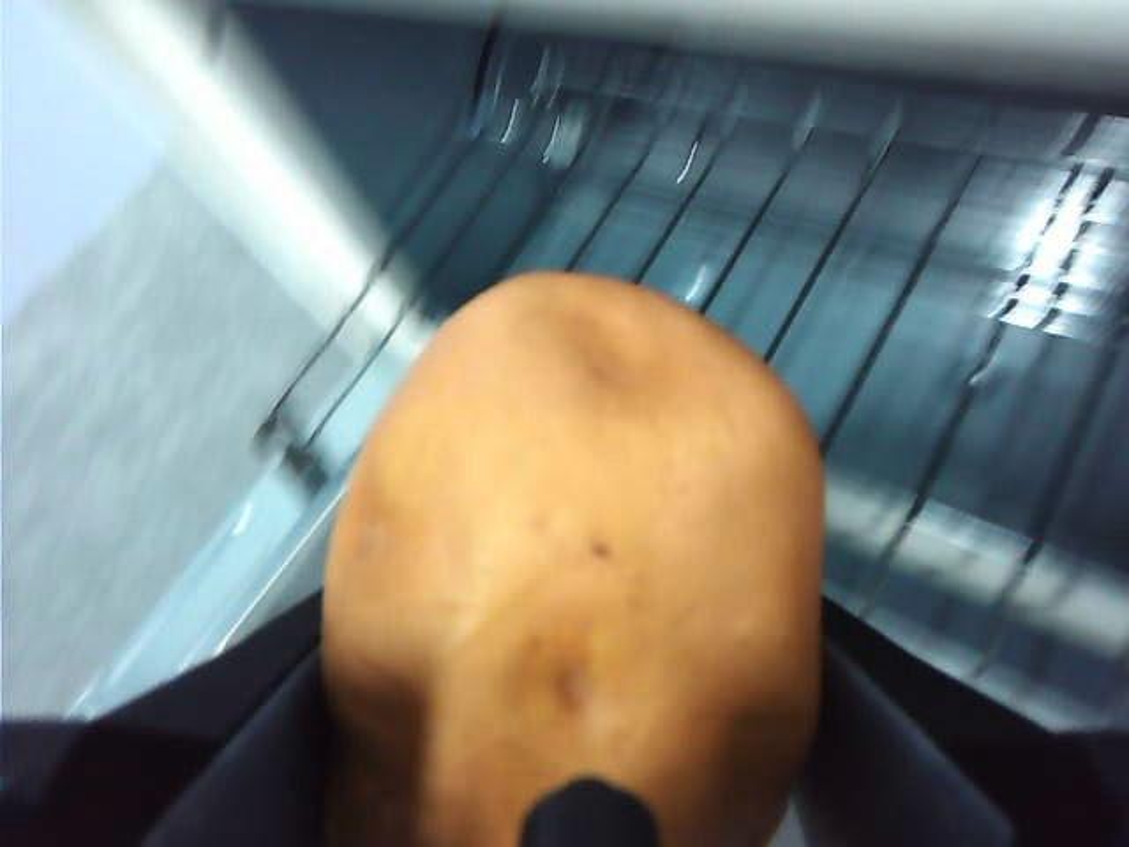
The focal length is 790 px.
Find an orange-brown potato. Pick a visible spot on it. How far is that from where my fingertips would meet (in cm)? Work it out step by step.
Where the fingertips would meet: at (578, 574), depth ~ 13.4 cm
Orange-brown potato: at (577, 551), depth ~ 7.4 cm
Ahead = object depth - fingertip depth = 7.4 - 13.4 = -6.0 cm
Right of the fingertips ~ 0.0 cm
Down from the fingertips ~ -1.4 cm
Straight-line distance = sqrt(ahead**2 + right**2 + down**2) = sqrt((-6.0)**2 + 0.0**2 + (-1.4)**2) = 6.2 cm
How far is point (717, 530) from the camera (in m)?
0.078
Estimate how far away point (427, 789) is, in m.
0.074
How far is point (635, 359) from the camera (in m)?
0.086
